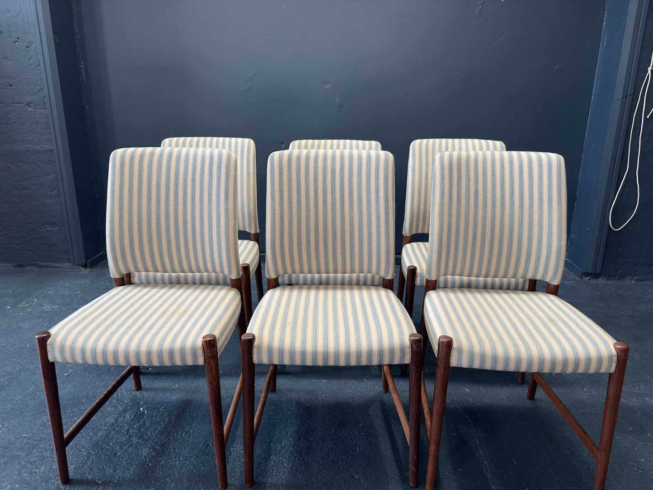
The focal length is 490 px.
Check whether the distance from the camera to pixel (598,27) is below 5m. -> Yes
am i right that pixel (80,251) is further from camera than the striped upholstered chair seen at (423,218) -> Yes
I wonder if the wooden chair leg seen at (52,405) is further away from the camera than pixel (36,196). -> No
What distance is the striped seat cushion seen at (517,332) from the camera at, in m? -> 1.31m
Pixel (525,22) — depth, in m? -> 2.72m
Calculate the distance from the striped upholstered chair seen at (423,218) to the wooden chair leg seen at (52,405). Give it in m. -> 1.49m
